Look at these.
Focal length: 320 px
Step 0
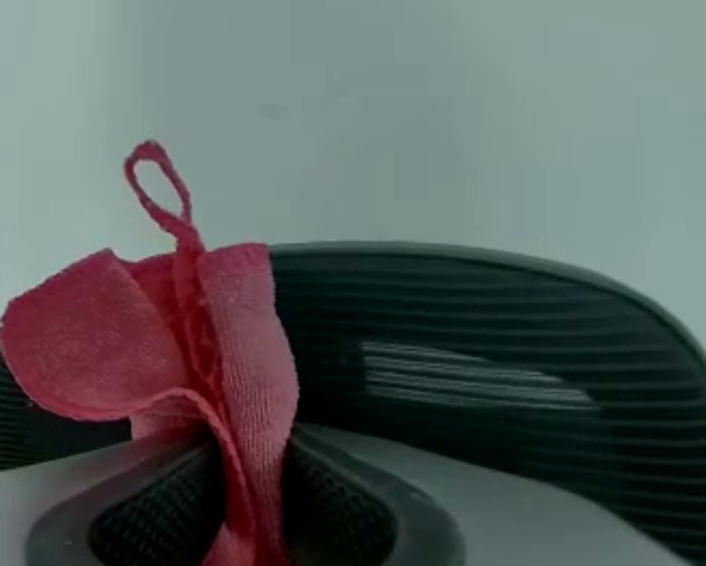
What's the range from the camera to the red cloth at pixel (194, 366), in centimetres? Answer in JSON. {"answer_cm": 8.6}
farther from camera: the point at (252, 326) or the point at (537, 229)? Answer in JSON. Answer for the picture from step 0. {"answer": "point at (537, 229)"}
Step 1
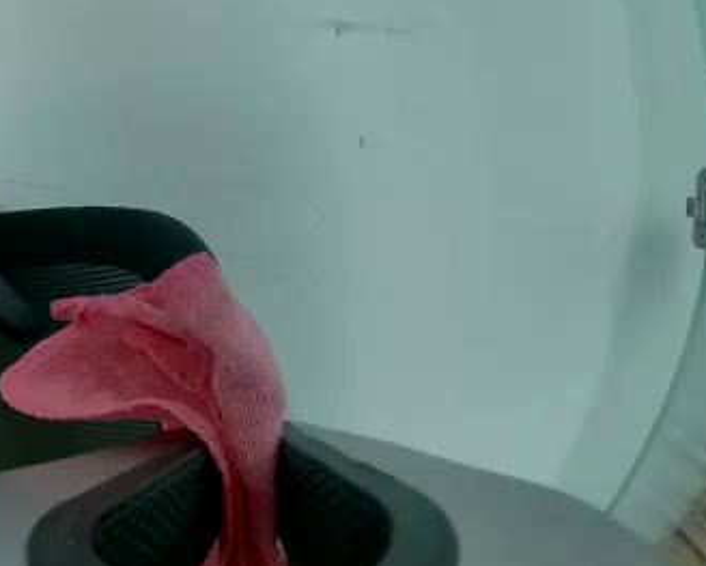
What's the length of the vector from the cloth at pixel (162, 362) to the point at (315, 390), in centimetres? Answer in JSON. {"answer_cm": 23.0}
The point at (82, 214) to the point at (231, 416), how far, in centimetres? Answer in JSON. {"answer_cm": 16.4}
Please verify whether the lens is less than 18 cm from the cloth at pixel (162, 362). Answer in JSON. {"answer": true}
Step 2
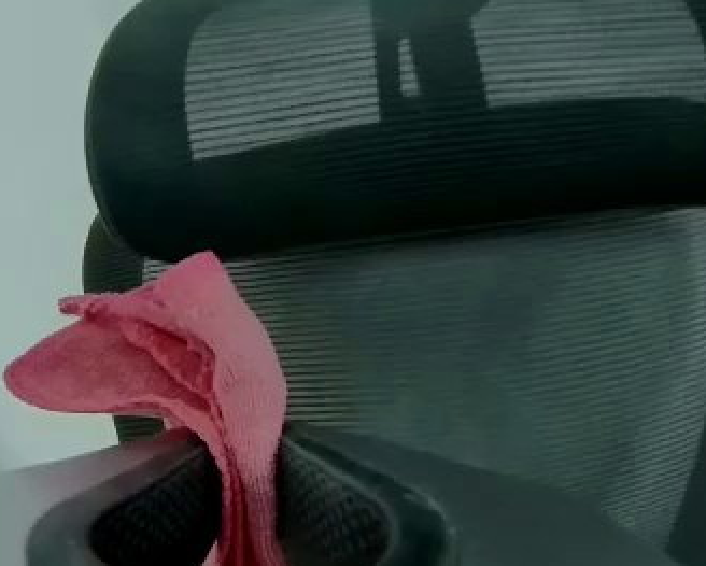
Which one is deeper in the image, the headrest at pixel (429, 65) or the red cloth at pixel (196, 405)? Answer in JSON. {"answer": "headrest"}
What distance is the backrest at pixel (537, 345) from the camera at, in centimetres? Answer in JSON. {"answer_cm": 17.4}
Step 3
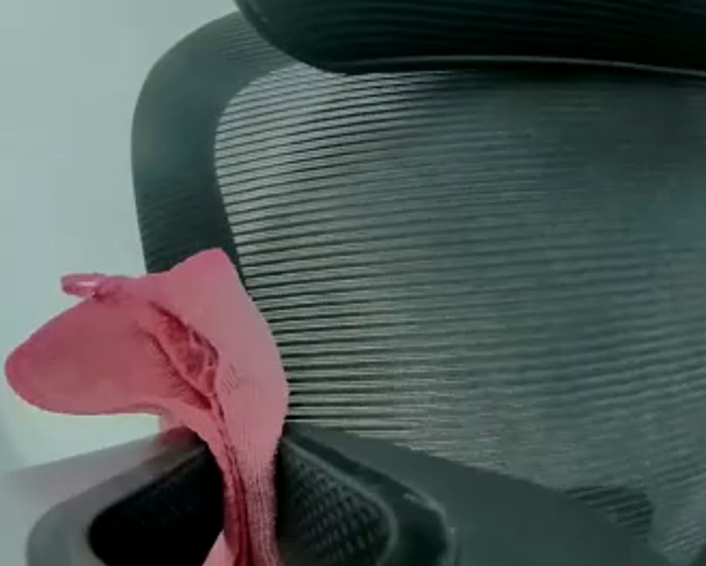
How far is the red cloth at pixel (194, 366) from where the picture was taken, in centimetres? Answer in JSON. {"answer_cm": 9.1}
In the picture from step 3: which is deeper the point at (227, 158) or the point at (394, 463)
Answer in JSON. {"answer": "point at (227, 158)"}
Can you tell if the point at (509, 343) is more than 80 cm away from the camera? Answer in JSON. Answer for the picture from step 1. {"answer": false}
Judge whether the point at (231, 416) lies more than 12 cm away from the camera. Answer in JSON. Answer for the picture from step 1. {"answer": false}
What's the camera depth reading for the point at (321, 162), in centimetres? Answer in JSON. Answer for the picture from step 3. {"answer_cm": 13.9}
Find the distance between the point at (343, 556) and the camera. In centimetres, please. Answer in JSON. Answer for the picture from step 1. {"answer_cm": 7.2}
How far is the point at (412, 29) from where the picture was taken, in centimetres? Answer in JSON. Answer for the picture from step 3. {"answer_cm": 9.7}
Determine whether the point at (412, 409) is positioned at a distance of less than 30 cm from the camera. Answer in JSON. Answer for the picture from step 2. {"answer": true}
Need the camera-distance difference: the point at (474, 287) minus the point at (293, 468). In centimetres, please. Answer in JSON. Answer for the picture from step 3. {"answer_cm": 4.2}
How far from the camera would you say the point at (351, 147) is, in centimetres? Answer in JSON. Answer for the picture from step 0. {"answer_cm": 19.7}
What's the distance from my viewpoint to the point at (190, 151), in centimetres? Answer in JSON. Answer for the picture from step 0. {"answer_cm": 20.2}
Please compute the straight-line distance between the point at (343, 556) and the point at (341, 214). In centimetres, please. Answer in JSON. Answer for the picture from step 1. {"answer_cm": 23.7}
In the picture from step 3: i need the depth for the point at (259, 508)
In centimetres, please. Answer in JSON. {"answer_cm": 8.9}
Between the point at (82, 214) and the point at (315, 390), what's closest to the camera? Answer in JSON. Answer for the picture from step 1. {"answer": "point at (82, 214)"}
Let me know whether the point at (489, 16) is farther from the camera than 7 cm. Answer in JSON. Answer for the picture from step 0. {"answer": true}
